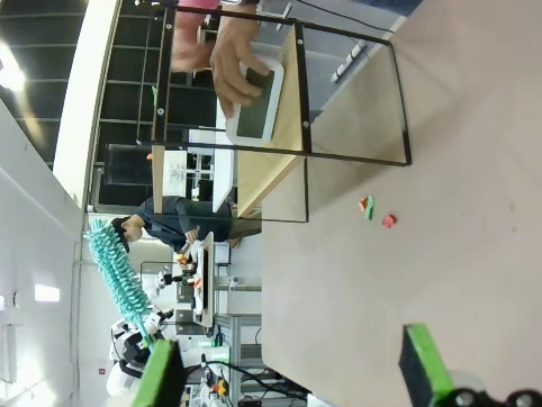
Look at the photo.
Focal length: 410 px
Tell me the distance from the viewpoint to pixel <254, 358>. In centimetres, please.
238.5 cm.
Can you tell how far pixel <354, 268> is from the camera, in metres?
0.679 m.
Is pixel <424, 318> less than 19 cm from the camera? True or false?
False.
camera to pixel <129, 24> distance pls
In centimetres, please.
586.3 cm.
